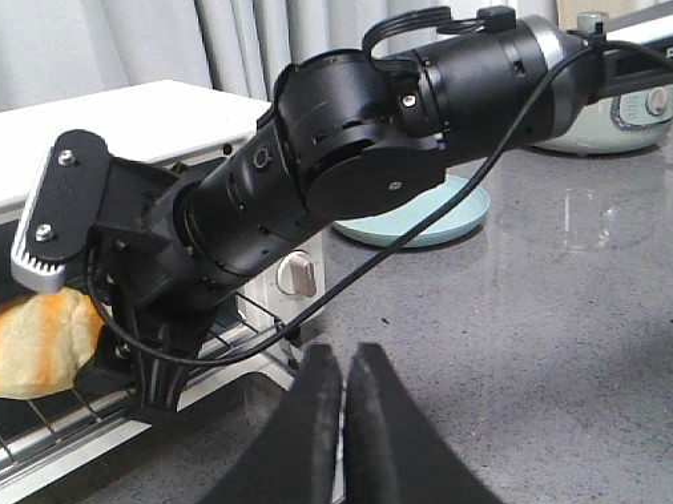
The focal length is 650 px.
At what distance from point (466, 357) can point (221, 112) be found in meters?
0.267

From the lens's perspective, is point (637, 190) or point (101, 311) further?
point (637, 190)

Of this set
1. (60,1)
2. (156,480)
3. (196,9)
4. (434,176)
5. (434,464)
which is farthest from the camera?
(196,9)

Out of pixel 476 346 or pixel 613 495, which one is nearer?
pixel 613 495

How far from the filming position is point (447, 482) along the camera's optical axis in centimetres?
7.4

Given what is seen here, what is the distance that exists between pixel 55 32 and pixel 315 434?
603 mm

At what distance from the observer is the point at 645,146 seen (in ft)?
2.862

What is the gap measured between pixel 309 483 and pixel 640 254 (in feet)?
2.098

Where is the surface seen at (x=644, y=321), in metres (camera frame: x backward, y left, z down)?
(-0.543, -0.252, 0.056)

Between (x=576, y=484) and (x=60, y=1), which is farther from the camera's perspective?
(x=60, y=1)

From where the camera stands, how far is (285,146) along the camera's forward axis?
0.265 meters

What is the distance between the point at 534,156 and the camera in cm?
89.3

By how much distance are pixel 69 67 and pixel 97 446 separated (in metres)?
0.361

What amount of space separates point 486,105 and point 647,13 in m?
0.089

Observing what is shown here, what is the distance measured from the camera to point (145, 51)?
65.5cm

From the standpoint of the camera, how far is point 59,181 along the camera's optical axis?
286 mm

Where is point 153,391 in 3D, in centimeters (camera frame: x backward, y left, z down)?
(-32.3, 8.8, 6.7)

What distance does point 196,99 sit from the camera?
501 mm

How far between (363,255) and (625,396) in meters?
0.300

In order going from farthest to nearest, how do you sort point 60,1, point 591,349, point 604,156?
point 604,156 → point 60,1 → point 591,349

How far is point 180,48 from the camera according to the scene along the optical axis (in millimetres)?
683

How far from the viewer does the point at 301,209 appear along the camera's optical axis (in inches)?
10.79

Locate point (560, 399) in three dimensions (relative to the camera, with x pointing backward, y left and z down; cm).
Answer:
(-47.2, -15.8, 10.3)
